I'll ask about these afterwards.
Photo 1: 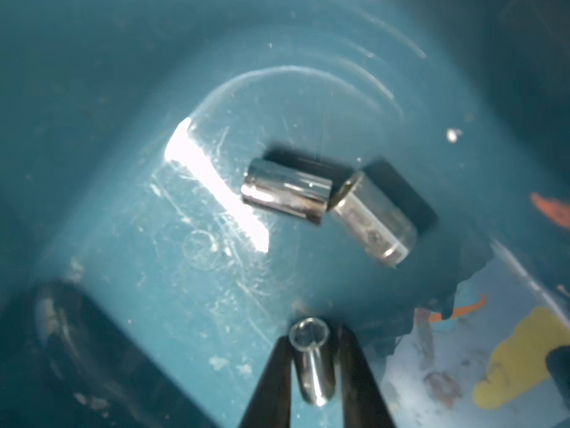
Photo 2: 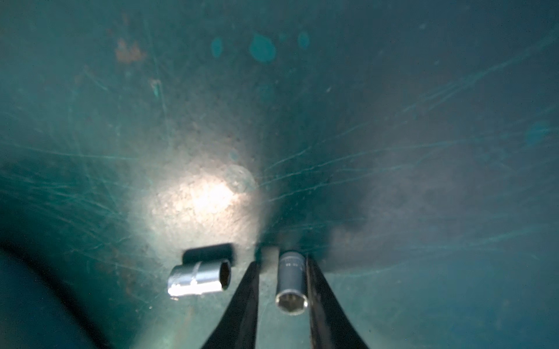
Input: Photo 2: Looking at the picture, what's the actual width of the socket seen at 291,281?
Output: 12 millimetres.
